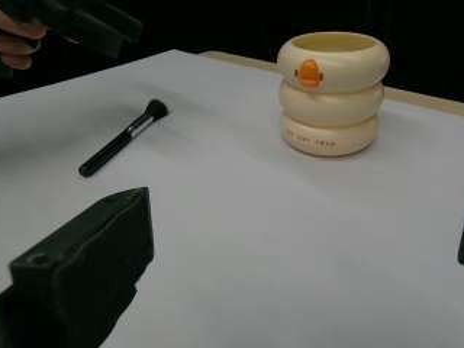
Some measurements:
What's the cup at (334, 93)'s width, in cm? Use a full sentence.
From the image, the width of the cup at (334, 93) is estimated at 9.6 centimetres.
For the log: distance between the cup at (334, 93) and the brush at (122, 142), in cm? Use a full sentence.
The distance separating the cup at (334, 93) and the brush at (122, 142) is roughly 23.2 centimetres.
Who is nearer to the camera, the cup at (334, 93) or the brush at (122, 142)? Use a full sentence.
Of the cup at (334, 93) and the brush at (122, 142), the lower depth value goes to the cup.
